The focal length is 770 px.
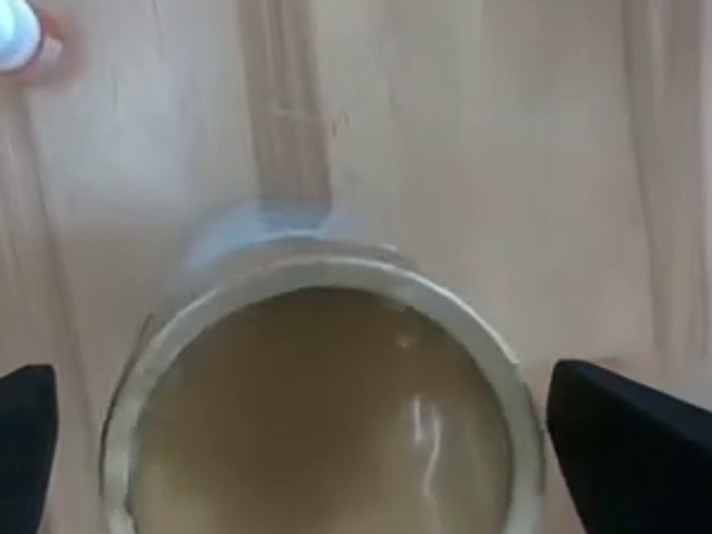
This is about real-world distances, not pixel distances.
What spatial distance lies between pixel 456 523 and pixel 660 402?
30 millimetres

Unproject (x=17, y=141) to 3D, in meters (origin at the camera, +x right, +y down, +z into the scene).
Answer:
(-0.088, -0.033, 0.191)

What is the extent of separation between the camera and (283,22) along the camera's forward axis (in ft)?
0.65

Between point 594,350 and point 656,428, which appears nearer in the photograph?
point 656,428

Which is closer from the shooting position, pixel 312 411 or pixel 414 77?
pixel 312 411

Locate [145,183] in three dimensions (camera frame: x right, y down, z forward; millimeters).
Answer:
(-55, -22, 198)

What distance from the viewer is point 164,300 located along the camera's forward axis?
0.20 m

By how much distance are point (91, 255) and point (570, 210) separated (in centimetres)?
12.9

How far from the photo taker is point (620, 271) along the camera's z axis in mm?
221

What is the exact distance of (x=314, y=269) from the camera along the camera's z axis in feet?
0.32

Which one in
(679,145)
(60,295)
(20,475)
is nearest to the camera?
(20,475)

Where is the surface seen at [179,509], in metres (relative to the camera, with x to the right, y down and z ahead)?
(-0.023, 0.032, 0.099)

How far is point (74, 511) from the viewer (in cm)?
20.7

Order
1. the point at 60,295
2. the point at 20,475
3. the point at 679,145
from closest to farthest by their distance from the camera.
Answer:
the point at 20,475 → the point at 60,295 → the point at 679,145

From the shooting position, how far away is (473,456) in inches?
4.11

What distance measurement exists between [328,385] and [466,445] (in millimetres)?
20

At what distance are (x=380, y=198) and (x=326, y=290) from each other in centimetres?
11.0

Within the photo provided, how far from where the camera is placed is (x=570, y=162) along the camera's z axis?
8.44 inches

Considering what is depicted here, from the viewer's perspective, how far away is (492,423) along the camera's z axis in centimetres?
10.4

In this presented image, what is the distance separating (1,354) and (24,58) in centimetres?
8.2

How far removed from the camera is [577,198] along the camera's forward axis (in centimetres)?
21.6

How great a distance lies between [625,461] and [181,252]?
13.5 cm
